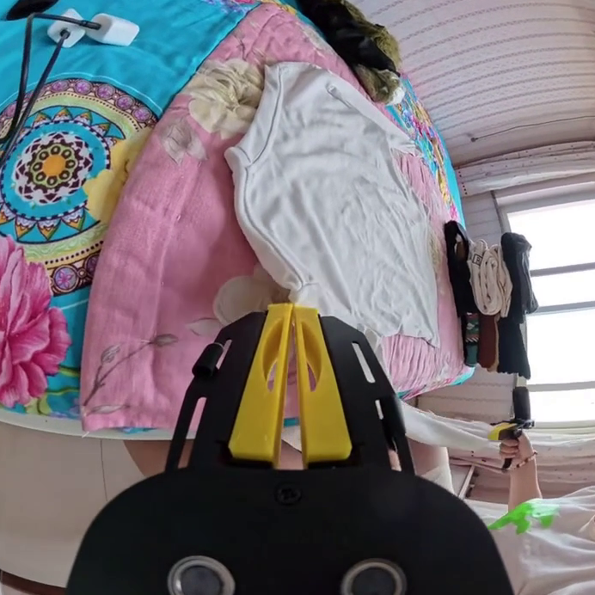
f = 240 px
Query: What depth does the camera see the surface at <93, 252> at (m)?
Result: Approx. 0.132 metres.
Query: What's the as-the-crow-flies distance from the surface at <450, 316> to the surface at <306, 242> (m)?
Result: Approx. 0.831 metres.
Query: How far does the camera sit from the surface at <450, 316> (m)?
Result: Approx. 0.836 metres.
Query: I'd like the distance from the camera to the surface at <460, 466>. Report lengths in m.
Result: Approx. 1.398 metres.
